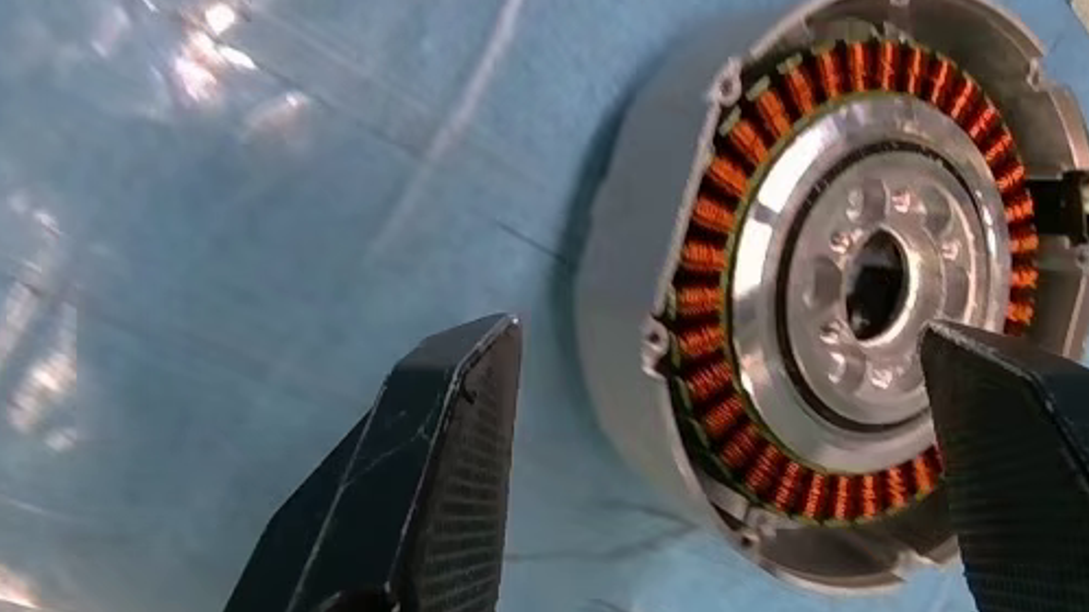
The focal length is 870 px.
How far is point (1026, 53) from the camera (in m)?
0.147
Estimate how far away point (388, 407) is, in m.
0.078
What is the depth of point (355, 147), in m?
0.126
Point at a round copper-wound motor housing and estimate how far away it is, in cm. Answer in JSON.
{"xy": [814, 193], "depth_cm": 12.9}
